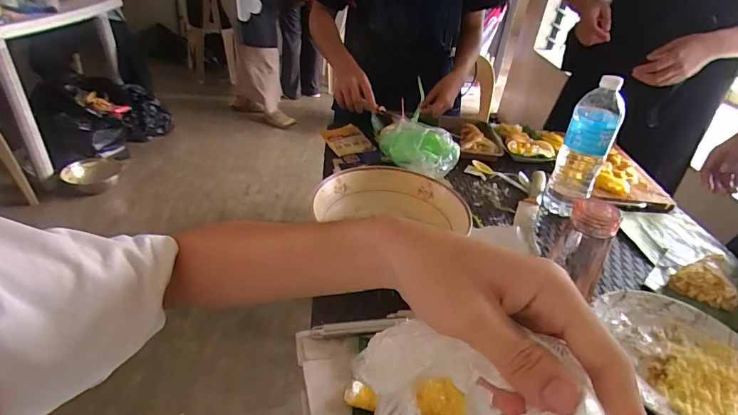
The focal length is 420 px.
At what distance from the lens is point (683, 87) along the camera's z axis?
0.953 m

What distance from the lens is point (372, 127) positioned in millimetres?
933

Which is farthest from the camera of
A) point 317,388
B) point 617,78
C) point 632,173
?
point 632,173

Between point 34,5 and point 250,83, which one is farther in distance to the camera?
point 250,83

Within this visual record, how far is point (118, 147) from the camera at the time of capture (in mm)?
2153

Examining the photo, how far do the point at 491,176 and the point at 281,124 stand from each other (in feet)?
7.008

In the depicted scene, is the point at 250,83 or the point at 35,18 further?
the point at 250,83

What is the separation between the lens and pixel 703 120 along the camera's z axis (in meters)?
1.040

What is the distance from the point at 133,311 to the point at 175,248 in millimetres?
63

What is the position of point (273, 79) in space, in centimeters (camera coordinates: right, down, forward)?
(-60.3, -81.0, 265.3)

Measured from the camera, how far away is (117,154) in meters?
2.152

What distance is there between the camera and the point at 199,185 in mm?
2217

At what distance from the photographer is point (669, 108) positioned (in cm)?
100.6

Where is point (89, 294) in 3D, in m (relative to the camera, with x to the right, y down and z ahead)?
(-0.200, 0.062, 0.300)

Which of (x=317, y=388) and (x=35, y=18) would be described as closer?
(x=317, y=388)

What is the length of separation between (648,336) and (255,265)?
1.680 ft

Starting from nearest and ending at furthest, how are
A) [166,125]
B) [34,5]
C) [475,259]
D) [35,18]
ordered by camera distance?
[475,259] → [35,18] → [34,5] → [166,125]

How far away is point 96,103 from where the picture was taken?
7.112 feet

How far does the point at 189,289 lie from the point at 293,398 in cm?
89.6

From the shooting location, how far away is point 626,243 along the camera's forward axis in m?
0.760

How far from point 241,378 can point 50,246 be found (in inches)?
40.77

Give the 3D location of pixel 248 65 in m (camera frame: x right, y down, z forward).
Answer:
(-0.745, -0.877, 2.583)

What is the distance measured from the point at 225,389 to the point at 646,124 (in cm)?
132.6
